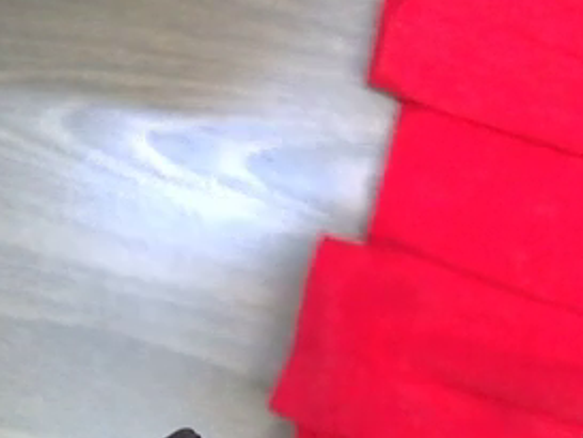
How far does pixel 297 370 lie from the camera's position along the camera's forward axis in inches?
9.53

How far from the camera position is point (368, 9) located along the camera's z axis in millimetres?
251

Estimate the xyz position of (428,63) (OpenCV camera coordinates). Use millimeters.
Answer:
(40, -44, 245)

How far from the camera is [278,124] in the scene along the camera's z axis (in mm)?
251

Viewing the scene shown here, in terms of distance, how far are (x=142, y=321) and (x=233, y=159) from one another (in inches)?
2.12

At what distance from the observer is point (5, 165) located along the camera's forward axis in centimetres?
25.2

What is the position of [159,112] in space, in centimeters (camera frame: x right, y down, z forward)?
(-3.6, -2.9, 25.2)

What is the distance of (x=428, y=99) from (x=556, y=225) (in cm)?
5.3

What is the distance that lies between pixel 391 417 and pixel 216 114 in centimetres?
10.1

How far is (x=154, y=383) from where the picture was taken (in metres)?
0.248

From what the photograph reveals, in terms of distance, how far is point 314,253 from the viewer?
24.5 cm

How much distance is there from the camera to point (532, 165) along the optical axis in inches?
9.71

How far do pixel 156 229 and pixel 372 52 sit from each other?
0.262 ft

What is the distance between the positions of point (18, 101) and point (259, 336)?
0.305 ft

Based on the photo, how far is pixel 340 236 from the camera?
249 mm

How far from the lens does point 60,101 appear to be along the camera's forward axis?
0.828 feet

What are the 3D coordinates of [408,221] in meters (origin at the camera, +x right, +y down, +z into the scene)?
(0.035, 0.001, 0.246)

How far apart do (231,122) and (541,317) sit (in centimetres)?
10.7
